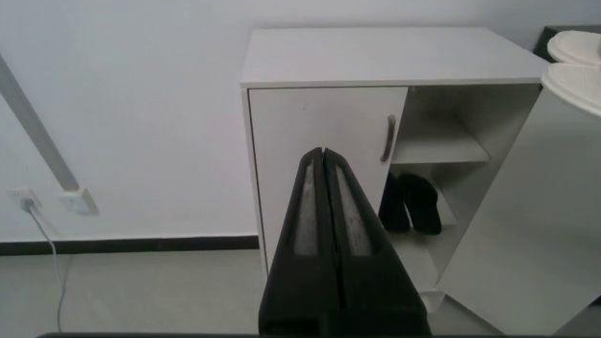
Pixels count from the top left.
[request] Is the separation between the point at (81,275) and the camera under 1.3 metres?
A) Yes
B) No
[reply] A
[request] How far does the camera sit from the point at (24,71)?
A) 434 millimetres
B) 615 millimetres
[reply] B
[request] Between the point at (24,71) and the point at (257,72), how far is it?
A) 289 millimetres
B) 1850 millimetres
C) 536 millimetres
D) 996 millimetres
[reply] C
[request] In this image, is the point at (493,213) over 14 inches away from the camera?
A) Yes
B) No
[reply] A
